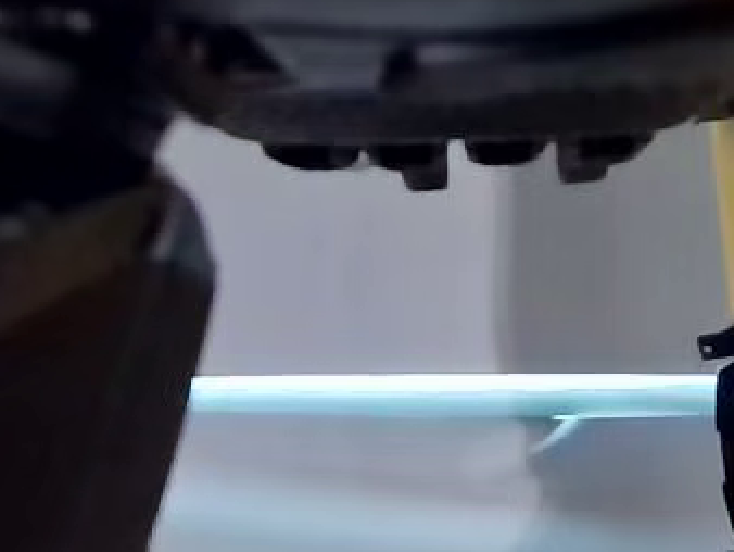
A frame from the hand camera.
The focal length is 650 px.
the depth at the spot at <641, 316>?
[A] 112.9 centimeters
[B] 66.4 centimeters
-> B
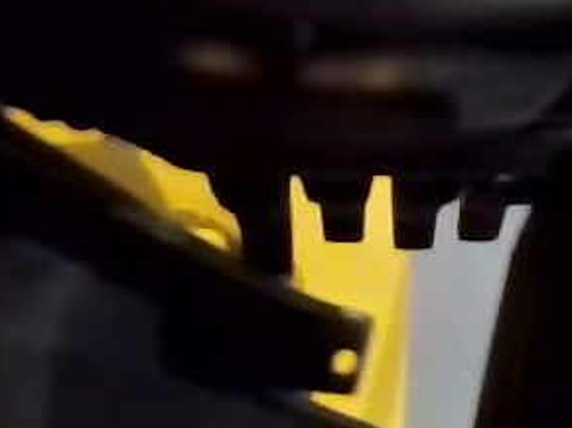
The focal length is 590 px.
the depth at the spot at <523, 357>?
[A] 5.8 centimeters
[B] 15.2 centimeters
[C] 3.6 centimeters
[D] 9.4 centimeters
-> A
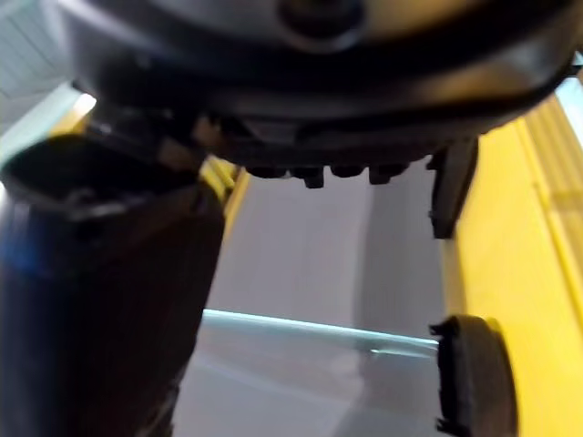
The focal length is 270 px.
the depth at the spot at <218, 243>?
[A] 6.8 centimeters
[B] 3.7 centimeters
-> A
